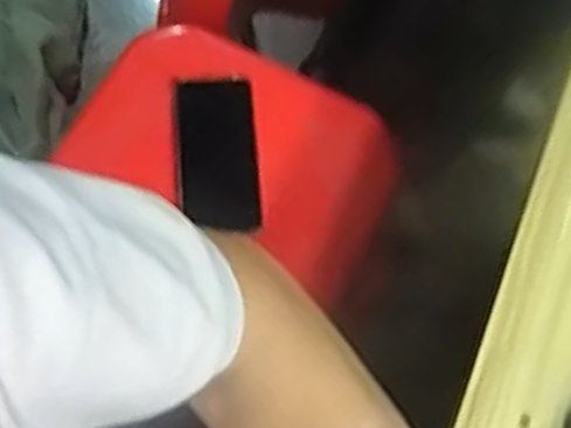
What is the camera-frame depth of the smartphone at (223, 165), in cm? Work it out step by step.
Opposite edges: (213, 79), (225, 231)
Real size across the line of sight ~ 14.7 cm
Size in pixels = sqrt((225 - 213)**2 + (231 - 79)**2) = 152 px
Focal length ~ 890 px
Distance from the camera = focal length * real size / size in pixels = 890 * 14.7 / 152 = 86.1 cm
